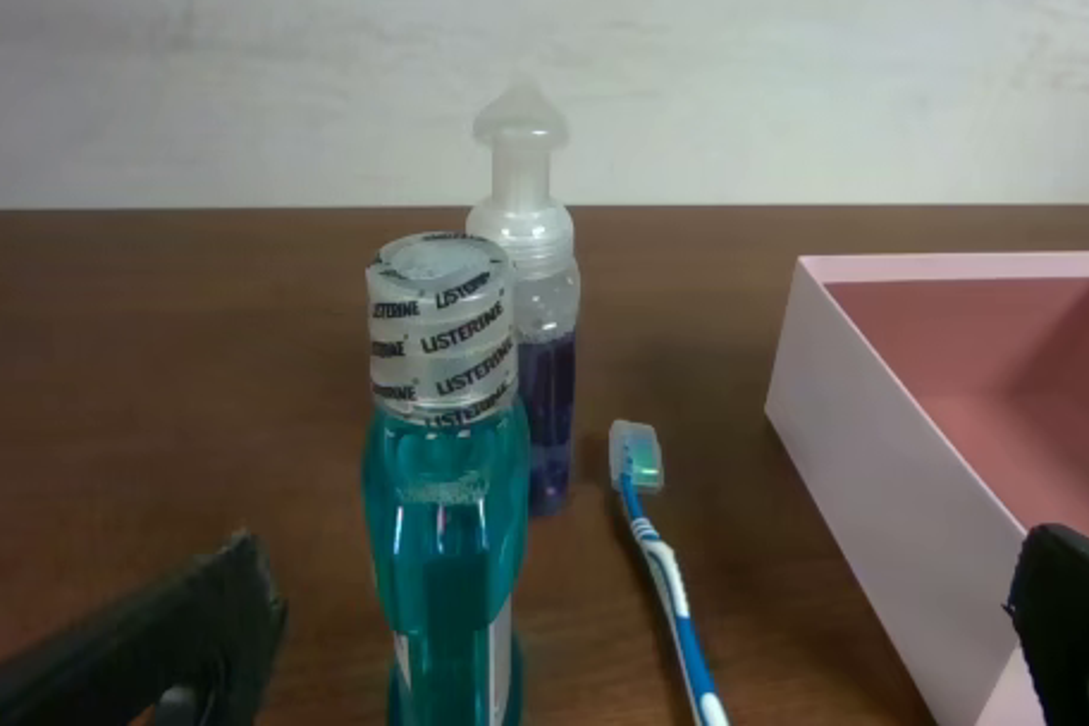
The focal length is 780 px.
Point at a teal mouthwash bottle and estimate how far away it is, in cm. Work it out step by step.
Position in the image: (443, 490)
Opposite edges: (361, 478), (528, 478)
Span in pixels = 528 - 361 = 167 px
Actual span ≈ 3.7 cm
Distance from the camera = focal length * actual span / span in pixels = 780 * 3.7 / 167 = 17.3 cm
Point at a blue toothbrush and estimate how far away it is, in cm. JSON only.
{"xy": [665, 569], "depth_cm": 30.6}
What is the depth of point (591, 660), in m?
0.281
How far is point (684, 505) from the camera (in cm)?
35.4
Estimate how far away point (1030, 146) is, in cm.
71.2
